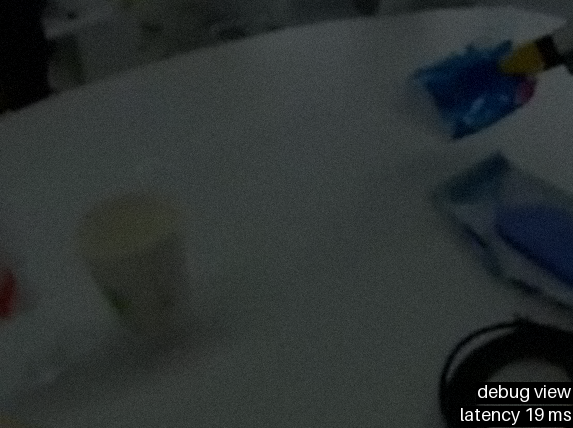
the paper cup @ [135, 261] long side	9.2 cm
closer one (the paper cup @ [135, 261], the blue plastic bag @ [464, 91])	The paper cup
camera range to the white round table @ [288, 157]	45.9 cm
